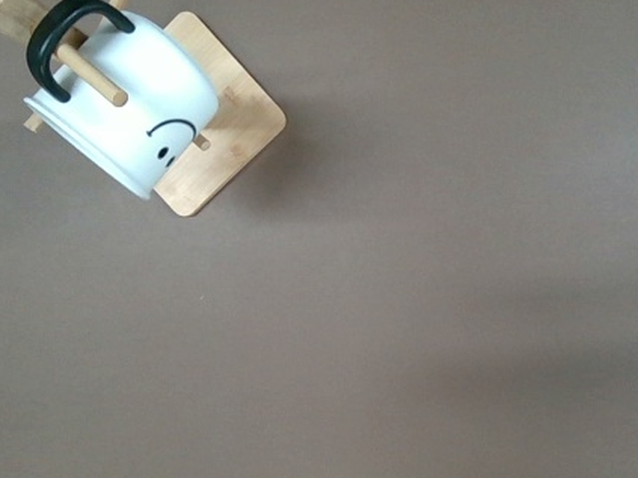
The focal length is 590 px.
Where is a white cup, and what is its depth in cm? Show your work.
Location: (134, 142)
Opposite edges: (69, 140), (160, 28)
Span in pixels = sqrt((160 - 69)^2 + (140 - 28)^2) = 144 px
True span ≈ 8.9 cm
Depth = focal length * true span / span in pixels = 590 * 8.9 / 144 = 36.5 cm
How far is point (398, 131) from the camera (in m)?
0.63
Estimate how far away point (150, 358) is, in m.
0.67
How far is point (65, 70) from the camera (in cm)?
34.9
